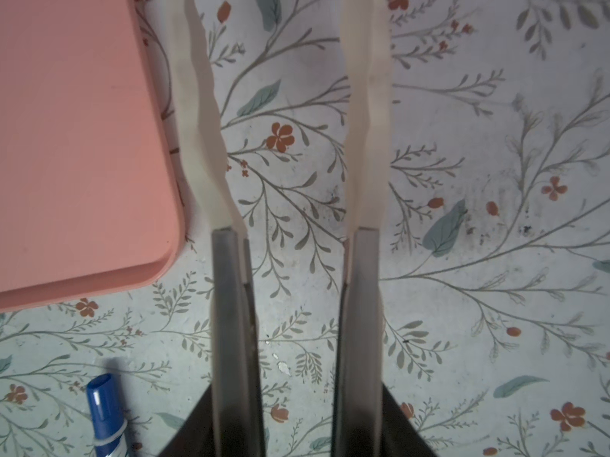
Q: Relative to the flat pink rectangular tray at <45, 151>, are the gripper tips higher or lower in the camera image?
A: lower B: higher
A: A
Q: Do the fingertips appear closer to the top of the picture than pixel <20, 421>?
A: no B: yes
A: B
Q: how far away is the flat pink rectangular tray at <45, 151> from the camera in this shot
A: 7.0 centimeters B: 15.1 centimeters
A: B
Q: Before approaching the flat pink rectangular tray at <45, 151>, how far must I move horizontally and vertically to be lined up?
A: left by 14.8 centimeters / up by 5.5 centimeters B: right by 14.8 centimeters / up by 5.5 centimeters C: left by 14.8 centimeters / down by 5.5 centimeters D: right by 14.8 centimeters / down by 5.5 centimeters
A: A
